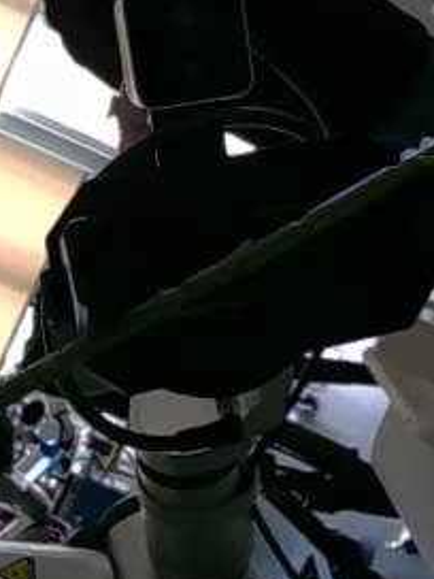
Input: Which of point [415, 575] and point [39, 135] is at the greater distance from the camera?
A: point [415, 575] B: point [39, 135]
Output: B
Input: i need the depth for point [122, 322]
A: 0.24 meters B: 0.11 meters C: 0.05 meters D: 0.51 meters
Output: A
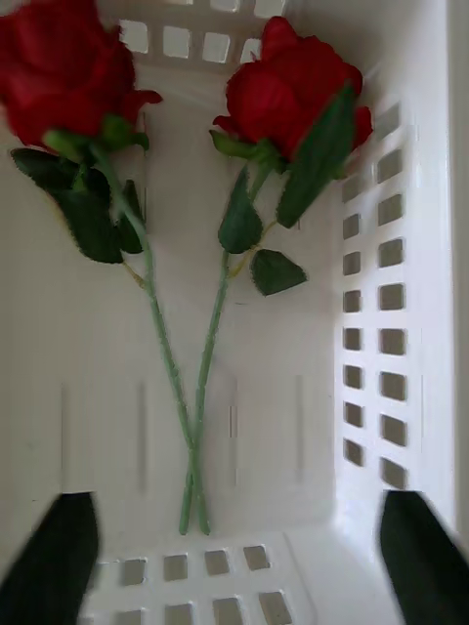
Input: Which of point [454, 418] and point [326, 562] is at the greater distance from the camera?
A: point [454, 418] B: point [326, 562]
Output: B
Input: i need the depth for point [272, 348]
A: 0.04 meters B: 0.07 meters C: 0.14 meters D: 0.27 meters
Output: D
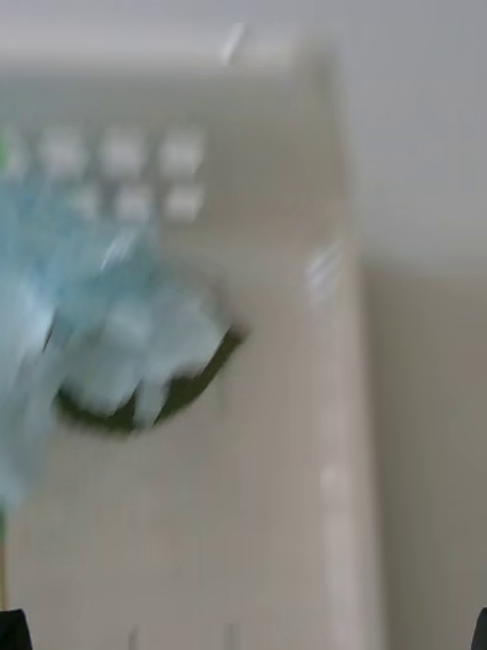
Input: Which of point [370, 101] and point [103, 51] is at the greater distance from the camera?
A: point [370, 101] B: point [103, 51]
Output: A
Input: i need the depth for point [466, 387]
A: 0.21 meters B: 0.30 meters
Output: B
